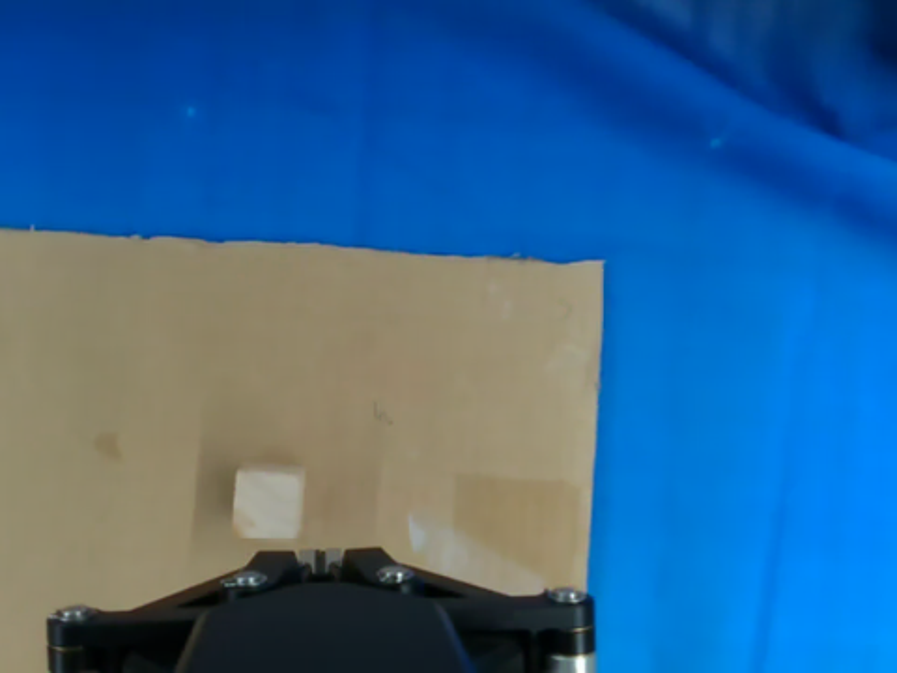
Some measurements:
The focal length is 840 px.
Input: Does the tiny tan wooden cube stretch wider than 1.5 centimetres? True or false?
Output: True
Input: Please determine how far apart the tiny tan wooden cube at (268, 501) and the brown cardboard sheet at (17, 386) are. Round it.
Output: 14 centimetres
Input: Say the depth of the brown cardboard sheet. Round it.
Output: 43 centimetres
